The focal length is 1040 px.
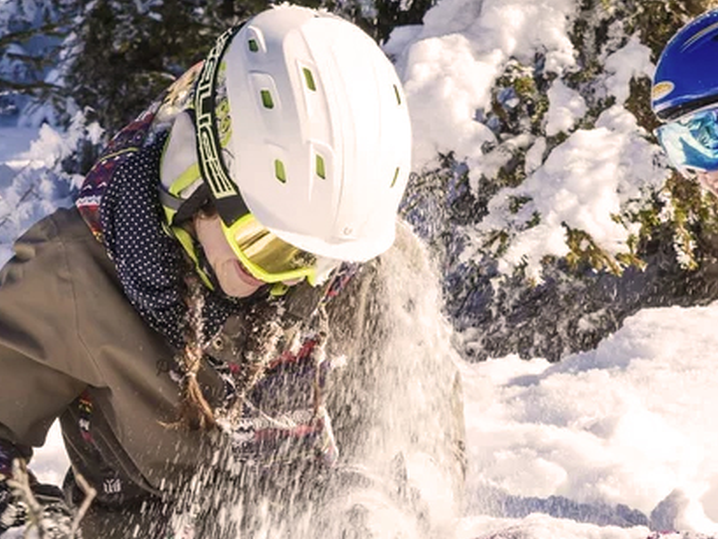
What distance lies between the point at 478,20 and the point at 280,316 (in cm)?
309

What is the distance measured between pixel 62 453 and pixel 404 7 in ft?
9.85

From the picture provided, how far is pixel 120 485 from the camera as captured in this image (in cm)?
277

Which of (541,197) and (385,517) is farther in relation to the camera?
(541,197)

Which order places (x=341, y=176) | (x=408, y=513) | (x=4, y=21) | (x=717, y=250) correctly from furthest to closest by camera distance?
1. (x=4, y=21)
2. (x=717, y=250)
3. (x=408, y=513)
4. (x=341, y=176)

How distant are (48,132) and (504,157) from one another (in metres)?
4.47

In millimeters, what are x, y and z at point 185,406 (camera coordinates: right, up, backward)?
(-429, -336, -2637)

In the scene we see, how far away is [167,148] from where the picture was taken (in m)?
2.54

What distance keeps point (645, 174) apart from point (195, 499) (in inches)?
120

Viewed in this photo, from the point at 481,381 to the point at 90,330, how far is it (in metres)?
2.76

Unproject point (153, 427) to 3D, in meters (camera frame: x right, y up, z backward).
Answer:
(-0.51, -0.39, -2.67)

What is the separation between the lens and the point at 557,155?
5078 millimetres

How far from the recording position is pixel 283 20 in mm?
2499

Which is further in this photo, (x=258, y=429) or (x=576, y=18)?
(x=576, y=18)

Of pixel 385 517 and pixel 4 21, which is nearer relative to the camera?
pixel 385 517

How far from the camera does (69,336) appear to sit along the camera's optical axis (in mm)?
2514

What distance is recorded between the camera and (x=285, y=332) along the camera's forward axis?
2.63 metres

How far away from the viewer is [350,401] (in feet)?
9.50

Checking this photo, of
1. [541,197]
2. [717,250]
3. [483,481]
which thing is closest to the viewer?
[483,481]

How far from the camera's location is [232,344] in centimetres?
259

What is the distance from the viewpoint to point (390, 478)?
9.48 feet

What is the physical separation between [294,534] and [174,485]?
333 mm

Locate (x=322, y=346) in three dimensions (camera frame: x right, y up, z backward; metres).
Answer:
(-0.09, -0.20, -2.75)
